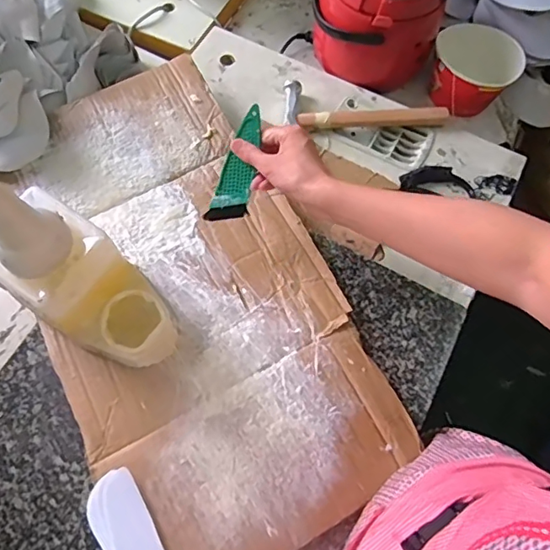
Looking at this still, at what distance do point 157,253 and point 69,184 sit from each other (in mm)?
161

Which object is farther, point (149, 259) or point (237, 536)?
point (149, 259)

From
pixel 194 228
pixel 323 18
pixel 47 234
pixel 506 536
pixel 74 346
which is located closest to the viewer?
pixel 506 536

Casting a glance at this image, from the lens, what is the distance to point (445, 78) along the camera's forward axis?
77.9 cm

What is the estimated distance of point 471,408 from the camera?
1378mm

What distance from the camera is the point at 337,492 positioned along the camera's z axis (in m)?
0.560

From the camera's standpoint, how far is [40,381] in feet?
1.961

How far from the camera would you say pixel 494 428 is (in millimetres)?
1357

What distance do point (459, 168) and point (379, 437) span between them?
401 millimetres

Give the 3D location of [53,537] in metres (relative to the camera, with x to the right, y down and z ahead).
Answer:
(-0.227, 0.268, 0.544)

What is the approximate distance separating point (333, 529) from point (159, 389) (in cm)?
23.4

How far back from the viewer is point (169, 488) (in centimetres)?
55.3

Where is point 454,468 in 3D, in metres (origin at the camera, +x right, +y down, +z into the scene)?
(0.162, 0.174, 0.490)

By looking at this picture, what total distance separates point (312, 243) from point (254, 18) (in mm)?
496

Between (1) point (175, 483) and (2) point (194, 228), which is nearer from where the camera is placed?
(1) point (175, 483)

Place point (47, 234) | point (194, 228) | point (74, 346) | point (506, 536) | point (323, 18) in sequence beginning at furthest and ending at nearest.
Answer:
1. point (323, 18)
2. point (194, 228)
3. point (74, 346)
4. point (47, 234)
5. point (506, 536)

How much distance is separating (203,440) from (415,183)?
43.9 centimetres

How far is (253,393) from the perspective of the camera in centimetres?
58.9

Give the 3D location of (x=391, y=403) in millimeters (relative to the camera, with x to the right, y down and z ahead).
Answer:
(128, 142, 592)

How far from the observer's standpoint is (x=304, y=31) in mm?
880

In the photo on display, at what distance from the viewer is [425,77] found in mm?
821

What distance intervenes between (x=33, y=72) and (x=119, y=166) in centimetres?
19.1

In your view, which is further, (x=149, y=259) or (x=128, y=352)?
(x=149, y=259)
